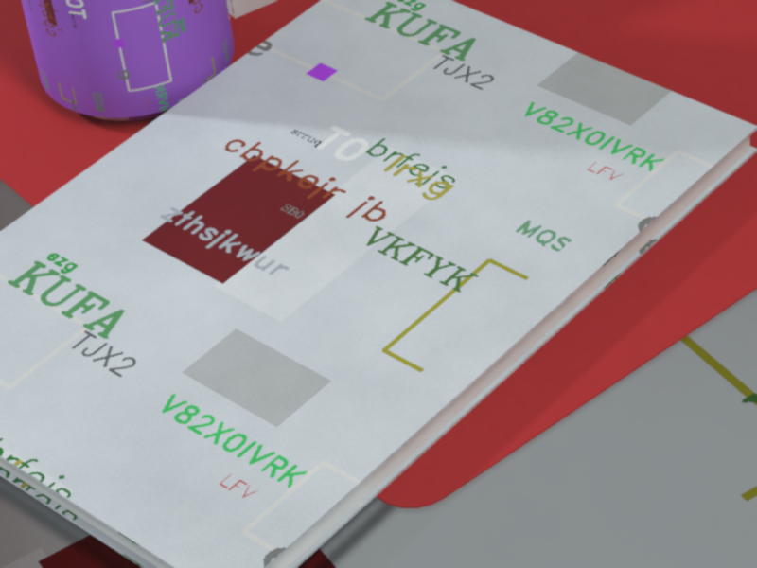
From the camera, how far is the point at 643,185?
69.9 cm

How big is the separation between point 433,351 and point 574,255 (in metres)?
0.056

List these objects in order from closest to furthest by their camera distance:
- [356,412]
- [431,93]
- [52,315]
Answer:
[356,412] < [52,315] < [431,93]

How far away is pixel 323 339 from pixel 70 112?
0.522ft

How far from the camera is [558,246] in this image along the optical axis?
0.681 metres

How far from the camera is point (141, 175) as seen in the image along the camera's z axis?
2.384ft

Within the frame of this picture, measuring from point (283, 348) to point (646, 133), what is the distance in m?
0.140

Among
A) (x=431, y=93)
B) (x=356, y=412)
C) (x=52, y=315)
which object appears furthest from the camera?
(x=431, y=93)

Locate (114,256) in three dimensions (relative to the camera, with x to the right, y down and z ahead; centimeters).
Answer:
(-8.0, -0.8, 69.8)

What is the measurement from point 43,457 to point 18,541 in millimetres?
24

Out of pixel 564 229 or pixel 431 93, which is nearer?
pixel 564 229

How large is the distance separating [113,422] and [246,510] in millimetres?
54

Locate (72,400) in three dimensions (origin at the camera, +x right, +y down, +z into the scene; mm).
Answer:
(-87, 33, 652)

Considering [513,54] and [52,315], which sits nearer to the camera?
[52,315]

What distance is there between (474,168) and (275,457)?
132 mm

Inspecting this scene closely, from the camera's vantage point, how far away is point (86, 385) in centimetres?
65.7

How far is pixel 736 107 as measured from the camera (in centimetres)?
73.9

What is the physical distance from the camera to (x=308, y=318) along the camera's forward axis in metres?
0.669

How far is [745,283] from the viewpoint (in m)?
0.676

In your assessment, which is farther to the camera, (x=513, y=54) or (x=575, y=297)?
(x=513, y=54)

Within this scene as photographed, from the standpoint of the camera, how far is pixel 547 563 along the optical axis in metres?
0.604

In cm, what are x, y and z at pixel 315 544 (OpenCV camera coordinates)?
(-1.7, 6.9, 61.4)

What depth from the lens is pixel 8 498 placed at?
2.103 ft
